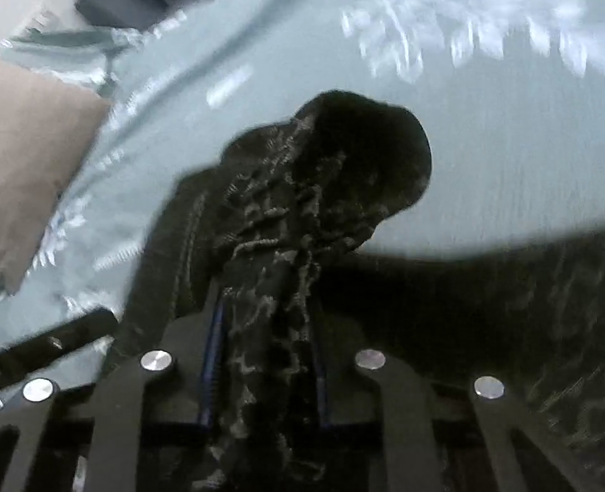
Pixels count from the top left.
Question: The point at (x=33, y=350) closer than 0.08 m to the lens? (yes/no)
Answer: No.

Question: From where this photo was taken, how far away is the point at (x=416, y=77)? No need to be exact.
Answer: Approx. 0.29 m.

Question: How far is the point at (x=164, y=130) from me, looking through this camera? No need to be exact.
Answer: Approx. 0.50 m.

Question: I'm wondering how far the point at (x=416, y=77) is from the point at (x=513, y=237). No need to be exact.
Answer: Approx. 0.17 m.

